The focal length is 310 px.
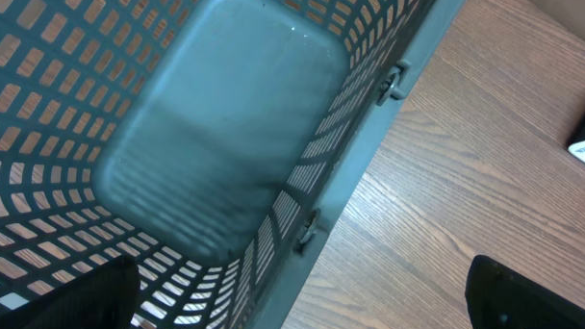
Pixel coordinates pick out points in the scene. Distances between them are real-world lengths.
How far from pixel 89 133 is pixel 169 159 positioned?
9.8cm

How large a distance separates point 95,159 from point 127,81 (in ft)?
0.371

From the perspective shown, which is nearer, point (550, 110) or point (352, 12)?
point (352, 12)

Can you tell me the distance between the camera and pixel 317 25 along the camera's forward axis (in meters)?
0.434

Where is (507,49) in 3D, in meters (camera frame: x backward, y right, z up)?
(-0.478, 0.338, 0.181)

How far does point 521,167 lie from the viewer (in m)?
0.466

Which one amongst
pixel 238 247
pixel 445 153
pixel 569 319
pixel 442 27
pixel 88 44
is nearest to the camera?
pixel 569 319

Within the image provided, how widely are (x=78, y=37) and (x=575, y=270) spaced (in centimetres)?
71.1

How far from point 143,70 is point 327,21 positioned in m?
0.250

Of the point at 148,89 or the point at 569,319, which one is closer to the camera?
the point at 569,319

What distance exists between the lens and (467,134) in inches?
18.43

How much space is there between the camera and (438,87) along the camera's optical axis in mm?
473

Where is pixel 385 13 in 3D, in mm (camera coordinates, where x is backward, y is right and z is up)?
(-305, 92, 149)

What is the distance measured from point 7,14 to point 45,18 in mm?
28

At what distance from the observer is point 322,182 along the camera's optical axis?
0.196 m

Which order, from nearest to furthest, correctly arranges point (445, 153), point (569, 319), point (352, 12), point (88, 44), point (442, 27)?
point (569, 319) → point (442, 27) → point (88, 44) → point (352, 12) → point (445, 153)

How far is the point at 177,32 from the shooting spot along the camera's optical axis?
426 millimetres

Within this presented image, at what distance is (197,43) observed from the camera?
0.443 m

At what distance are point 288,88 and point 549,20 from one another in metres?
0.434

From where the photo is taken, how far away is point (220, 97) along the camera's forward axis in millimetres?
441

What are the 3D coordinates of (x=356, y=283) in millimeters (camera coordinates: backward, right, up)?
(-451, 93, -172)

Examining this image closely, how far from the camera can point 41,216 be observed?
1.047ft

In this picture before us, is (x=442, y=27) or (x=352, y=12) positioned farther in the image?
(x=352, y=12)
